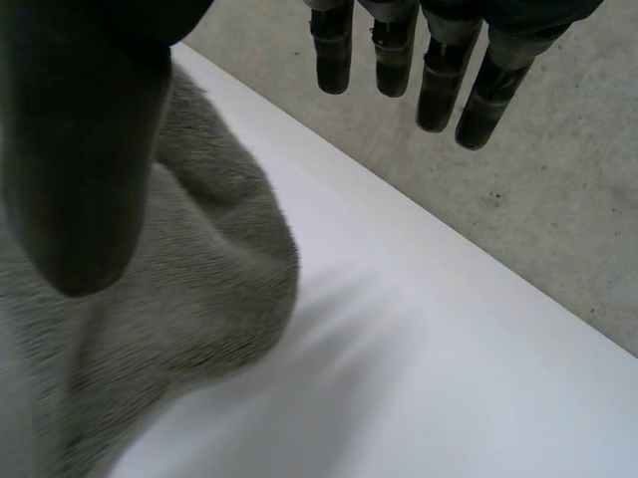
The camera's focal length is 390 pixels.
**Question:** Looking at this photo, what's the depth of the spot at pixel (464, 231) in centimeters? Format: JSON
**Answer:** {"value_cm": 59.6}

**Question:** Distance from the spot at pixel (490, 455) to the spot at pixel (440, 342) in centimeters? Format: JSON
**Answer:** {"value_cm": 10.1}

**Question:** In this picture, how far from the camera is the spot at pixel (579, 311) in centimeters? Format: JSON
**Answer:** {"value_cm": 53.0}

